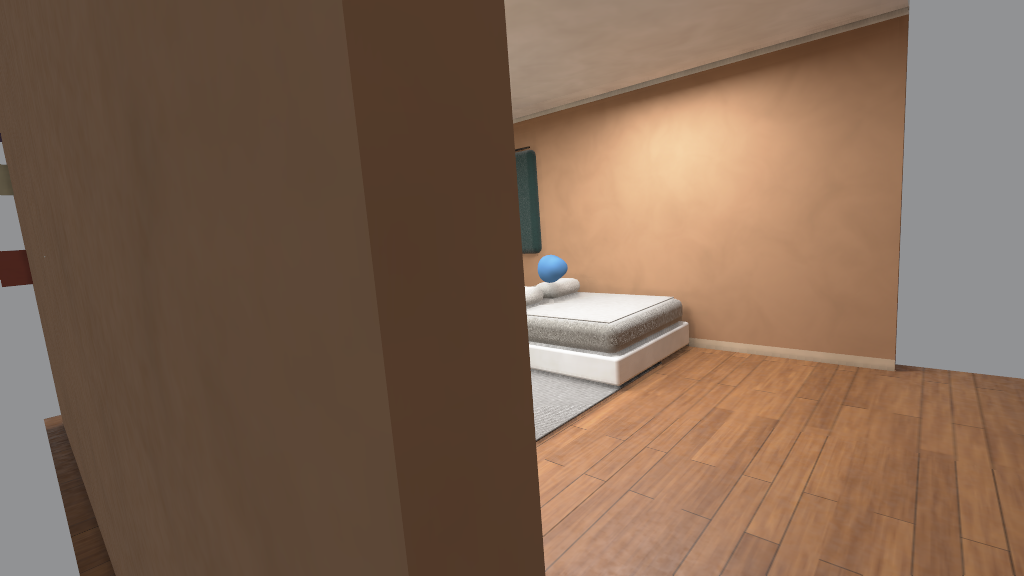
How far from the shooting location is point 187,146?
0.357 meters

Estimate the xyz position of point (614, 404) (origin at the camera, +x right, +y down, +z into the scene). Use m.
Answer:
(0.732, 0.832, 3.281)

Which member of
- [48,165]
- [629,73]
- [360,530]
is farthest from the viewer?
[629,73]

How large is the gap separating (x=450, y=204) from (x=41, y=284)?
342.1 centimetres

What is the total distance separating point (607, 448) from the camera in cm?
266.2

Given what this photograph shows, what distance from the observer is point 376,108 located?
0.200 m

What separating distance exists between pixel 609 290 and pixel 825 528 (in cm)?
334.4

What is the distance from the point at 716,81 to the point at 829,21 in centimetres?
88.0

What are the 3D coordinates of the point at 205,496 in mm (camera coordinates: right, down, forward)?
(-336, 229, 504)

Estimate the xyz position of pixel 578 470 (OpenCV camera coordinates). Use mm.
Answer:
(355, 973, 2451)

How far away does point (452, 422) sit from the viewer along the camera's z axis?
239mm

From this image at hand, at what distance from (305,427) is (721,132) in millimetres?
4517

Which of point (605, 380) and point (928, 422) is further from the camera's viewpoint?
point (605, 380)

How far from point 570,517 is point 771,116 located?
3.537m

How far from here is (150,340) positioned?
0.585 metres

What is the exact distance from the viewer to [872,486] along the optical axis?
83.70 inches

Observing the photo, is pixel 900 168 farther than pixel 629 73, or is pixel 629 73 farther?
pixel 629 73

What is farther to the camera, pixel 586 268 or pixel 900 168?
pixel 586 268

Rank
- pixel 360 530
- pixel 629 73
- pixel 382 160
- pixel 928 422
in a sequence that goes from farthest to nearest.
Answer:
pixel 629 73 > pixel 928 422 > pixel 360 530 > pixel 382 160

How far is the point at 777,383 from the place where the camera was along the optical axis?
11.287 feet

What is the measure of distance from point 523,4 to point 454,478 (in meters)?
3.040

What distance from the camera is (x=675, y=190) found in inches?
173.97

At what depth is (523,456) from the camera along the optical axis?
282 millimetres
